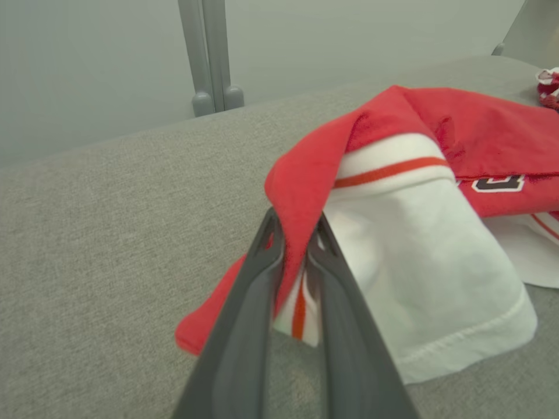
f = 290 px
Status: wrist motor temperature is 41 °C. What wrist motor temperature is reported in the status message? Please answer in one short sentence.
The reported wrist motor temperature is 41 °C.
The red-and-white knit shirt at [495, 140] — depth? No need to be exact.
It's roughly 7 inches from the lens.
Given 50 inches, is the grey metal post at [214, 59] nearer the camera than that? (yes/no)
yes
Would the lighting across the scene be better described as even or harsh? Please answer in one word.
Even
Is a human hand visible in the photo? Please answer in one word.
No
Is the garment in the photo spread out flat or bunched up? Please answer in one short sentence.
The garment is bunched up.
